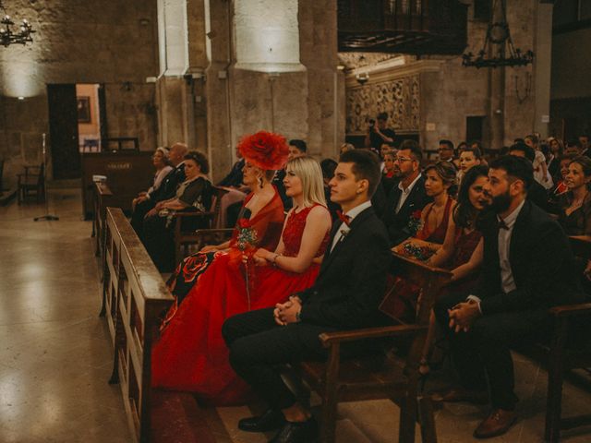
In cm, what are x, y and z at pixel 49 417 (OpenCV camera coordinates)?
(-128, 102, 338)

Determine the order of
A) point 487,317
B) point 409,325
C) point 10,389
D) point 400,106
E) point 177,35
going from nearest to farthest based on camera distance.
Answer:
point 409,325 → point 487,317 → point 10,389 → point 177,35 → point 400,106

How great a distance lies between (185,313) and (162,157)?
16.5ft

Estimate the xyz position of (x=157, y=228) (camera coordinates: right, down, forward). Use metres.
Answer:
(-1.44, 0.07, 6.81)

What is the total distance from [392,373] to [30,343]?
115 inches

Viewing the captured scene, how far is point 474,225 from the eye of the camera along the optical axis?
3852 mm

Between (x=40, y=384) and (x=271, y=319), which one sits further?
(x=40, y=384)

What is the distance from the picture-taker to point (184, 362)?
139 inches

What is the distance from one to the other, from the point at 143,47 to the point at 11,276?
1234cm

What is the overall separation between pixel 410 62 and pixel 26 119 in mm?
10978

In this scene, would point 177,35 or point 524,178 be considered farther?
point 177,35

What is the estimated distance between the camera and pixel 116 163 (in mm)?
10961

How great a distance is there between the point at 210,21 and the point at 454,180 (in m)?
7.87

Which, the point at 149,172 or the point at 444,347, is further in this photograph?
the point at 149,172

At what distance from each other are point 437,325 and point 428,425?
4.00 feet

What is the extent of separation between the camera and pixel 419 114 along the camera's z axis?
61.6ft

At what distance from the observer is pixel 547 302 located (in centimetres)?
308

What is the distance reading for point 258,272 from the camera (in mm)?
3740

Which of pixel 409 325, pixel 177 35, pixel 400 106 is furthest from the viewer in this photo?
pixel 400 106

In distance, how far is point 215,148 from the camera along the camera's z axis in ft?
36.9

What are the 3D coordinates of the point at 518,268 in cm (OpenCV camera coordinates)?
(106, 22, 309)

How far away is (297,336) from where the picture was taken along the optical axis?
2.77 m

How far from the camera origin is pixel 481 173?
3980 millimetres
